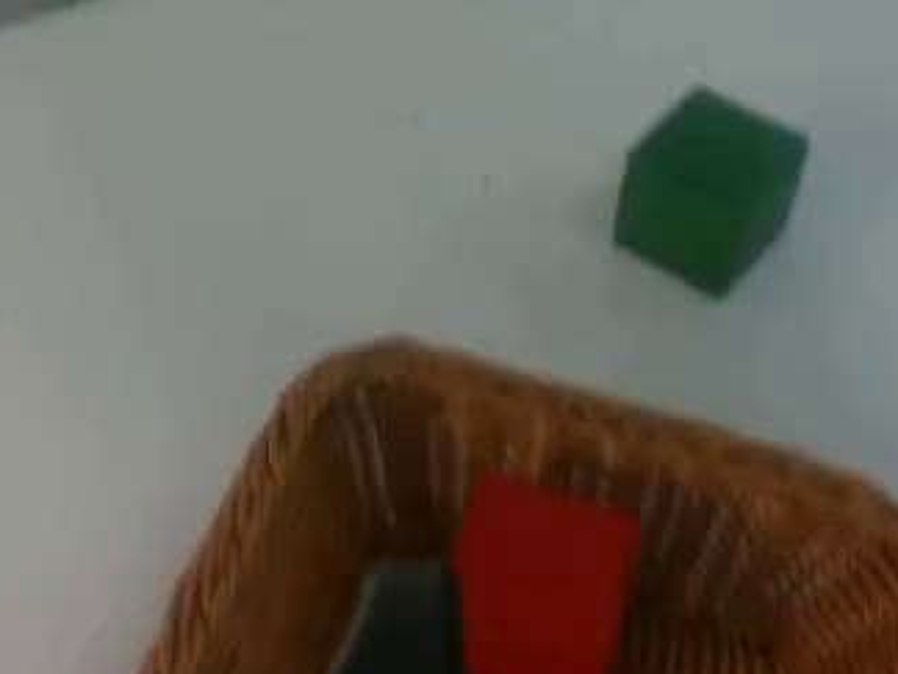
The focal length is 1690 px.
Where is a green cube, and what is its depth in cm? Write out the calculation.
Position in the image: (710, 187)
Edges: (667, 270), (747, 109)
Size in pixels = √((747 - 667)² + (270 - 109)²) = 180 px
Actual size ≈ 6.6 cm
Depth = focal length × actual size / size in pixels = 1690 × 6.6 / 180 = 62.0 cm
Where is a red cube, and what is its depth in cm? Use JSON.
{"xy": [544, 561], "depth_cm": 46.4}
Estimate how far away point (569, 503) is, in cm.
47.8
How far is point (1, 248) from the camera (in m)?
0.626
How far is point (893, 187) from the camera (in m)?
0.672
